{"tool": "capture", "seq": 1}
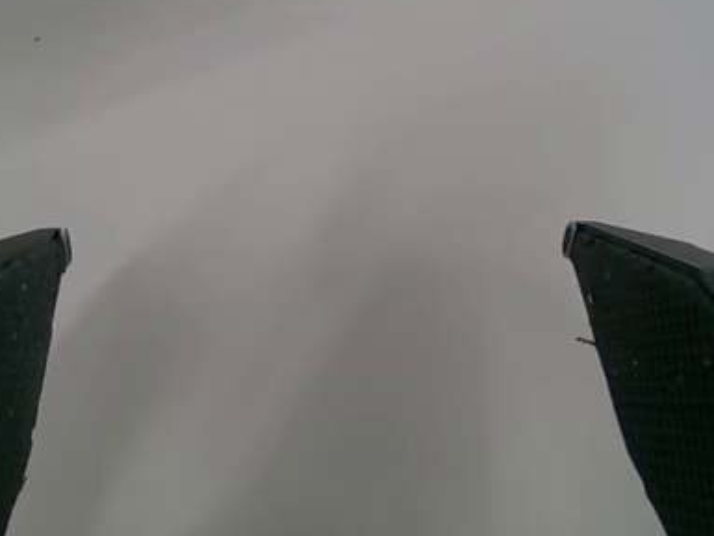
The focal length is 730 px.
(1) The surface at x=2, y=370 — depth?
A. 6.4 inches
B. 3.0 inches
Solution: B. 3.0 inches
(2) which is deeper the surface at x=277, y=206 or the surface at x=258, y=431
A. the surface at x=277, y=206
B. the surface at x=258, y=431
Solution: A. the surface at x=277, y=206
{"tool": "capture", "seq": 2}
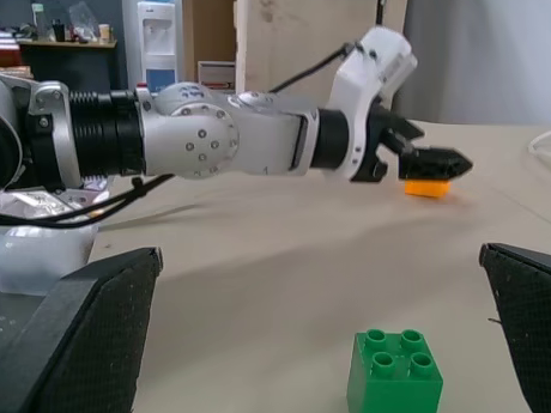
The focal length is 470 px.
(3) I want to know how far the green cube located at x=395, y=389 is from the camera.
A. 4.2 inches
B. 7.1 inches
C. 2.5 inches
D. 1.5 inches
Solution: B. 7.1 inches
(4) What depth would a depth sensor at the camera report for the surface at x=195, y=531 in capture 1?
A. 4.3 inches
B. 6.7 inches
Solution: A. 4.3 inches
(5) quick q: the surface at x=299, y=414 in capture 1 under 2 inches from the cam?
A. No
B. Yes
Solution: A. No
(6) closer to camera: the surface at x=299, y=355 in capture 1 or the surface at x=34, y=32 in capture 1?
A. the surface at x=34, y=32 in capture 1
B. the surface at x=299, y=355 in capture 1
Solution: B. the surface at x=299, y=355 in capture 1
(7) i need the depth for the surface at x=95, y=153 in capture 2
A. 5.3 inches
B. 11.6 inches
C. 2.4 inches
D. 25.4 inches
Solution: B. 11.6 inches
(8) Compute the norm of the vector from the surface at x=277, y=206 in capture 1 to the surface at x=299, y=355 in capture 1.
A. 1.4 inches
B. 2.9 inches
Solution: A. 1.4 inches
